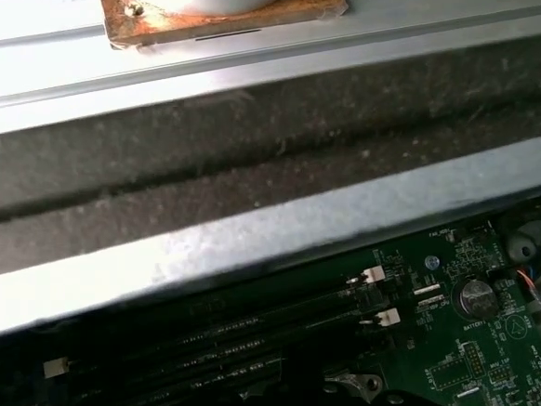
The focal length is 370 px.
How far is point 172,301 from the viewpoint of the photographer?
0.175 meters

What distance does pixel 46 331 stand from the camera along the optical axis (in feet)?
0.532

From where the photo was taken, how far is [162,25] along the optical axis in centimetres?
23.1

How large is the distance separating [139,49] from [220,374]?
0.650 ft

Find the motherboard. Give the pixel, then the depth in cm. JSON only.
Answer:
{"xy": [458, 359], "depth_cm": 18.0}

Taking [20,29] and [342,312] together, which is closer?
[342,312]

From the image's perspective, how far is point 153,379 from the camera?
0.161 metres

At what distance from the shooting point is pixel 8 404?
154 millimetres

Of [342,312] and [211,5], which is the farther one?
[211,5]

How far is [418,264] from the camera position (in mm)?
193

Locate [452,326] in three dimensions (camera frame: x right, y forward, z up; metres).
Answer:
(0.093, 0.185, -0.064)

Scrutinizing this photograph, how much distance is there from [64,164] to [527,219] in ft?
0.731

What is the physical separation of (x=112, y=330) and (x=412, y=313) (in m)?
0.147

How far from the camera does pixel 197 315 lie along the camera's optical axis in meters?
0.173

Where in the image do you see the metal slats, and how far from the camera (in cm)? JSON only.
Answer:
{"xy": [254, 44], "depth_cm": 24.5}

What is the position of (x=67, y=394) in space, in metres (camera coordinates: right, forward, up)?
(-0.080, 0.142, -0.076)

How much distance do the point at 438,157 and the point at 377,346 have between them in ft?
0.510

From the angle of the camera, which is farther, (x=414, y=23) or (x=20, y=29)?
(x=414, y=23)

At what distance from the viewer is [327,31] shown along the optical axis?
0.830 ft
